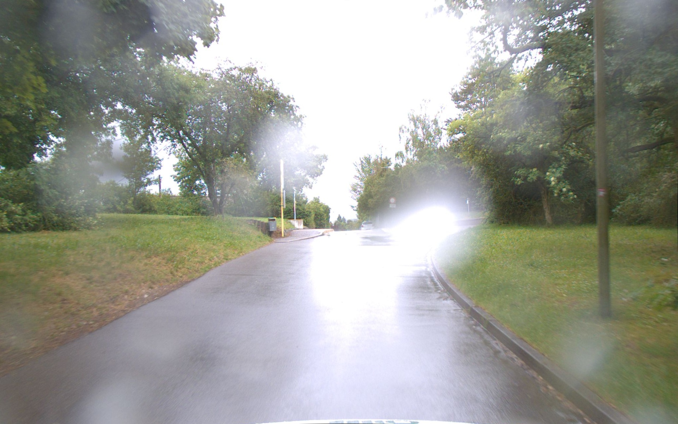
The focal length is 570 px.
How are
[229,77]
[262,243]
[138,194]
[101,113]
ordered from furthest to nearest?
1. [138,194]
2. [229,77]
3. [101,113]
4. [262,243]

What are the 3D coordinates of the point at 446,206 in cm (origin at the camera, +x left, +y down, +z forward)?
(-1020, -17, 5692)

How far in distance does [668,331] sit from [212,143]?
22896mm

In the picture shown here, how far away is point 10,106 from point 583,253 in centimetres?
1582

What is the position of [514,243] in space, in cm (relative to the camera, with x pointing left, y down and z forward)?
(-441, 87, 1480)

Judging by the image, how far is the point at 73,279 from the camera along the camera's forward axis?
868 cm

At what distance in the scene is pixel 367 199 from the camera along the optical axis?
6726cm

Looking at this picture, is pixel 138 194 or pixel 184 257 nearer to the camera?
pixel 184 257

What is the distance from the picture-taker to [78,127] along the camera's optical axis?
18.7 m

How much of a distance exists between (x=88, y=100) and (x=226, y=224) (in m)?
6.37

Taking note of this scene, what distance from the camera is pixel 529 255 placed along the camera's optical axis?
40.0ft

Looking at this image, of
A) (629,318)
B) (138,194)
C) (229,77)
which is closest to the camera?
(629,318)

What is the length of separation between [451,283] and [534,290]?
2.63m

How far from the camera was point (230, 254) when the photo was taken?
1551cm

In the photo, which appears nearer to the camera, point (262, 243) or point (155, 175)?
point (262, 243)

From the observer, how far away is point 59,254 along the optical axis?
424 inches

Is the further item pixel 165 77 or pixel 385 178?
pixel 385 178

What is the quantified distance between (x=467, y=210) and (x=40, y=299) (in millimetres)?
43566

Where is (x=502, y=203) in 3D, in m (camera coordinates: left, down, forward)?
(-6.68, -0.20, 24.09)

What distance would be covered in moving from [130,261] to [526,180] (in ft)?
64.0

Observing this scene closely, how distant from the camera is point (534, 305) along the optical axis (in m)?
7.16

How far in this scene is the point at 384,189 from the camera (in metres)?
57.6

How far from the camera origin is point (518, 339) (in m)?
6.11
